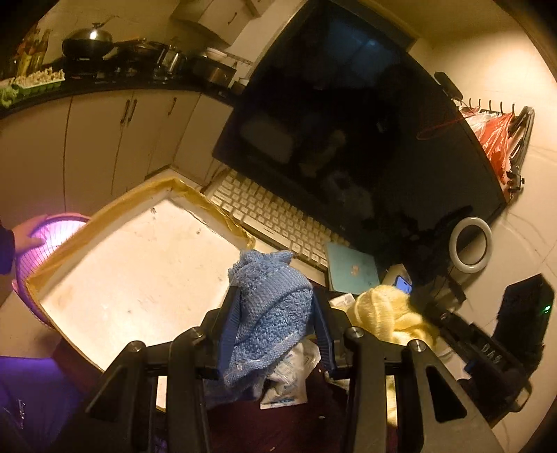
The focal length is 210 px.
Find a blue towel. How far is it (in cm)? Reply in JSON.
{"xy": [275, 294], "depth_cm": 10.2}
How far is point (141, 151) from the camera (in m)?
1.08
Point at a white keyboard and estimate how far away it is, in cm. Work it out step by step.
Location: (260, 211)
Edges: (214, 183), (325, 253)
Apparent span = √((325 - 214)² + (253 - 183)²) = 131 px
Actual span ≈ 27.7 cm
Depth = focal length × actual span / apparent span = 210 × 27.7 / 131 = 44.4 cm
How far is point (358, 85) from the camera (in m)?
0.30
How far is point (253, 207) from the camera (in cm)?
42.4
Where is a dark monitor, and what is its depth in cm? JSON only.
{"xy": [339, 123], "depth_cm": 36.4}
